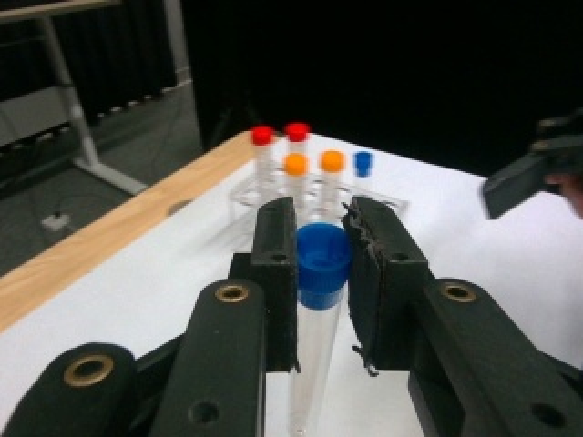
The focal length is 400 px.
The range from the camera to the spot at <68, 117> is one thousand six hundred nineteen millimetres.
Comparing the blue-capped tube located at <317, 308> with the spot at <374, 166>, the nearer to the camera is the blue-capped tube located at <317, 308>.
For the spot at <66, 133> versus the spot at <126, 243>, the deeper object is the spot at <66, 133>.
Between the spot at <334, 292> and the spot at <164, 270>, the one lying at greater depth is the spot at <164, 270>.
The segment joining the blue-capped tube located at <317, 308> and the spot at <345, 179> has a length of four hundred fifty-five millimetres.
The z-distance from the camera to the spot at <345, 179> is five hundred forty millimetres.
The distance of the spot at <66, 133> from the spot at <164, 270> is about two thousand eighty-nine millimetres.
